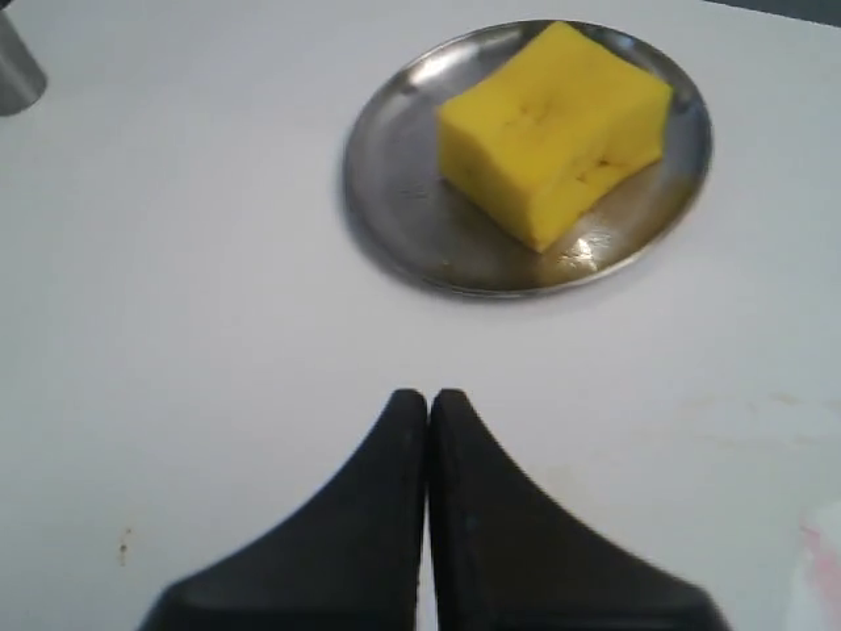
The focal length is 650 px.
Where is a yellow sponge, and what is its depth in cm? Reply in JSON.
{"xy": [568, 118], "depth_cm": 40.6}
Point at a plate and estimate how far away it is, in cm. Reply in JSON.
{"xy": [425, 230], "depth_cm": 45.6}
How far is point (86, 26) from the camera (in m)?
0.67
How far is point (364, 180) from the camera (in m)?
0.49
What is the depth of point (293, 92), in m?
0.56
